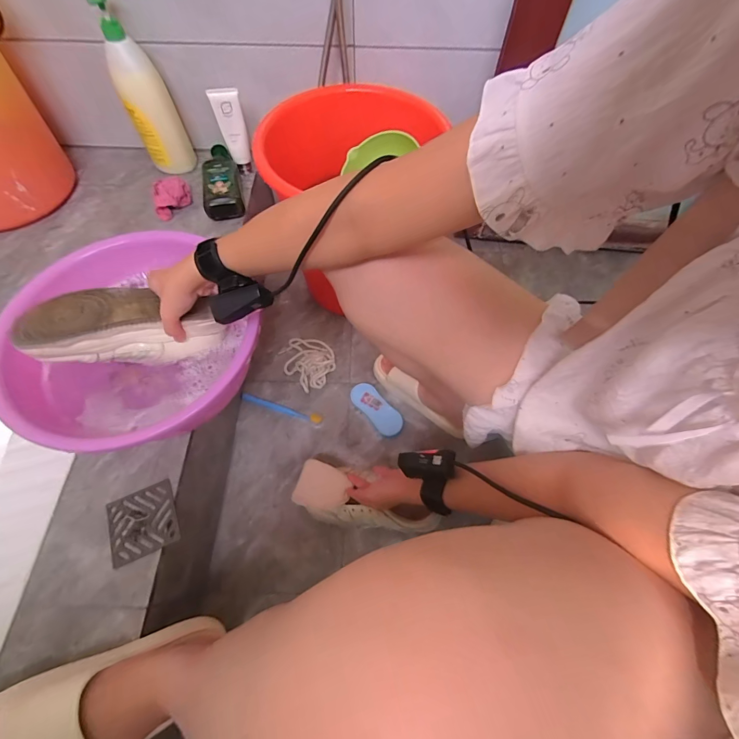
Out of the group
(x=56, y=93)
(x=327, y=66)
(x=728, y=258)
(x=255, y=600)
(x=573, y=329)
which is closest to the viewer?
(x=728, y=258)

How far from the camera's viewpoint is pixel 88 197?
783 mm

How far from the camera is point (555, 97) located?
0.642 feet

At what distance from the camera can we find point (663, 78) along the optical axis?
16.1 centimetres

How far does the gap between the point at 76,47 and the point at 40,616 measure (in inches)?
38.91

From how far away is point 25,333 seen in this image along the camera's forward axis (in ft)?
1.431

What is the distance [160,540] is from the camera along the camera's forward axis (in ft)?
1.544

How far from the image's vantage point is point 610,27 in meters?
0.174

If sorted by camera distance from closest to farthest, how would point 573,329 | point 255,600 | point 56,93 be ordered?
point 573,329, point 255,600, point 56,93

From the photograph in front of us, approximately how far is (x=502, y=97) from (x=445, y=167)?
52 millimetres

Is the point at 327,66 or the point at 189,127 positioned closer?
the point at 327,66

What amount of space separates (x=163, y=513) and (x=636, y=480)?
54.4cm

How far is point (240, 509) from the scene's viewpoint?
66.2 cm

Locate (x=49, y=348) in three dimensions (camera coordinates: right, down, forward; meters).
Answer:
(-0.397, -0.025, 0.439)

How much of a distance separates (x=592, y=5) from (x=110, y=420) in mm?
921

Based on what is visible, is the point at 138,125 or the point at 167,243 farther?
the point at 138,125

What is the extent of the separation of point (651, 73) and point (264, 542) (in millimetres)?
729

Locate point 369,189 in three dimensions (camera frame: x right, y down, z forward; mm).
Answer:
(0, -149, 294)

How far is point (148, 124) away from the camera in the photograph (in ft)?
2.431

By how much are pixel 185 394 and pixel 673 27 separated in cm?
55.6

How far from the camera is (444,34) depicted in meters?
0.673

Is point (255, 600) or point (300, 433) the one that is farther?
point (300, 433)

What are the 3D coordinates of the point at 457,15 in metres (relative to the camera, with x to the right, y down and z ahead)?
(0.162, -0.654, 0.654)
